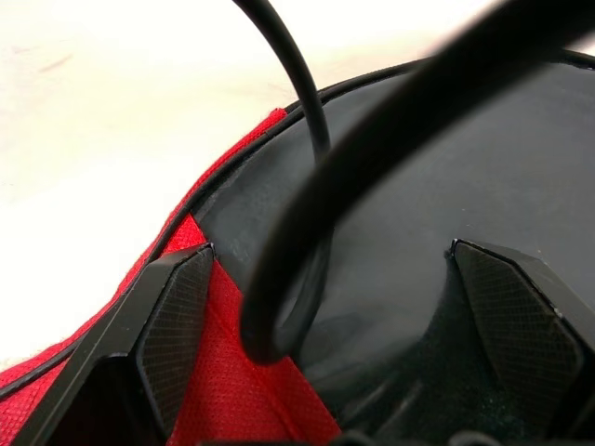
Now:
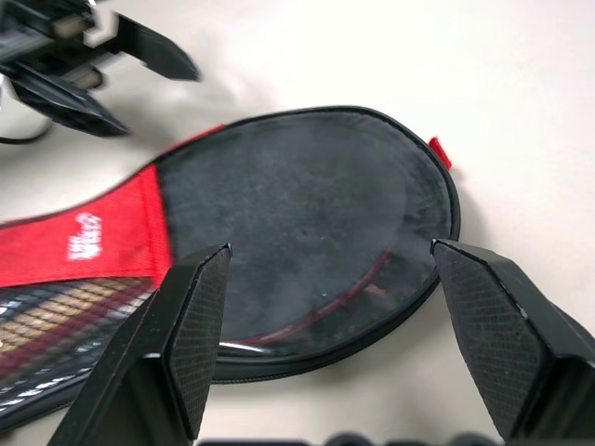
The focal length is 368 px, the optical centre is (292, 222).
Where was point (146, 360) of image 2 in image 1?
on the gripper
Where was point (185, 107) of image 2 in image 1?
[198, 77]
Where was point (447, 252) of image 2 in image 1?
on the gripper
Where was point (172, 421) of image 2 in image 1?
on the gripper
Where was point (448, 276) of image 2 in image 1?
on the gripper
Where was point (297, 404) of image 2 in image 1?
out of view
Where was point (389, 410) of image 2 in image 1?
out of view
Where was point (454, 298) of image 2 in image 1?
on the gripper
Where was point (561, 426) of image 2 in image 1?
on the gripper
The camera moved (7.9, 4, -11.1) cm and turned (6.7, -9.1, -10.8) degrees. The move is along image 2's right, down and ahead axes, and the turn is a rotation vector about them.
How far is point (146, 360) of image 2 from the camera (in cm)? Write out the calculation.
Same point in image 1: it moves with the camera, so can't triangulate
Depth by eye ~ 5.8 cm
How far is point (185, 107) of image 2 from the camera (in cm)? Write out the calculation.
Same point in image 1: (198, 77)
Lens distortion: small
Corrected for the turn = (198, 77) rotated by (-6.7, 9.1, 10.8) degrees = (283, 118)
Shift in x = 283 - 185 = 98 px
Pixels from centre = 283 - 292 = -9 px
Depth = (focal length * move right - pixels from centre * move ahead) / shift = (368 * 7.9 - (-9) * (-11.1)) / 98 = (2907.2 - 99.9) / 98 = 2807.3 / 98 = 28.6 cm
